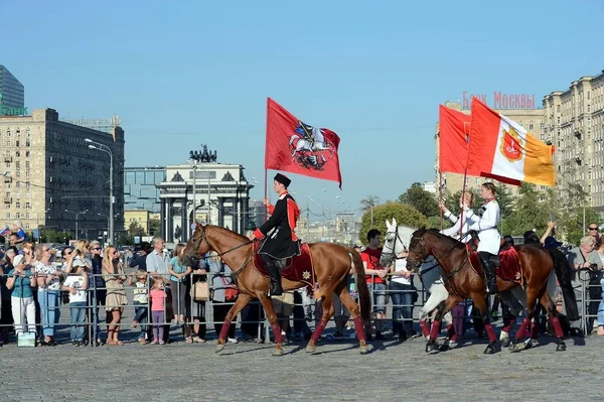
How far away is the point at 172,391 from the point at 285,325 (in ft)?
24.4

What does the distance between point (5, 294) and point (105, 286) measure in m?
1.86

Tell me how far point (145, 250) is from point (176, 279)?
24.0 ft

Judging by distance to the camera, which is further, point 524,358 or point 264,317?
point 264,317

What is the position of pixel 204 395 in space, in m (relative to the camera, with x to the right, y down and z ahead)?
(-1.10, 2.21, 13.19)

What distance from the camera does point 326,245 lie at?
1833 cm

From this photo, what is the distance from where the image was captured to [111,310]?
20828 millimetres

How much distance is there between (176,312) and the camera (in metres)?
20.7

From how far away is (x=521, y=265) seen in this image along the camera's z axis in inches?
709

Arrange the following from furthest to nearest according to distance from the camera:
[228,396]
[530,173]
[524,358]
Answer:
[530,173] > [524,358] > [228,396]

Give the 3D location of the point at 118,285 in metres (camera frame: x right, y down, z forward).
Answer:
(-3.28, 1.51, 20.72)

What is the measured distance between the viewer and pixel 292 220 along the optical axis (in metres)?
17.9

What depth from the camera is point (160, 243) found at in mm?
21656

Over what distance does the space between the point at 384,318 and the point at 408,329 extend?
710 millimetres

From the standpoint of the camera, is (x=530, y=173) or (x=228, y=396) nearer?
(x=228, y=396)

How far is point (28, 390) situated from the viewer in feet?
45.3

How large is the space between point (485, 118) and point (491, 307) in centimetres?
490

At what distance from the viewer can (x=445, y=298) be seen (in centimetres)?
1855

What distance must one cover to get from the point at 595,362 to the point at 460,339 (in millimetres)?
4422

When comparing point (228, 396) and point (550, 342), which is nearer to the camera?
point (228, 396)

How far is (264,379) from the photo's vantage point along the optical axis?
48.5 feet

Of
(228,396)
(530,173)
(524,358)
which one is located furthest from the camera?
(530,173)

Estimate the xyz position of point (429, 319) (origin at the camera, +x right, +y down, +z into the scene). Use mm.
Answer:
(2347, 2189, 21406)
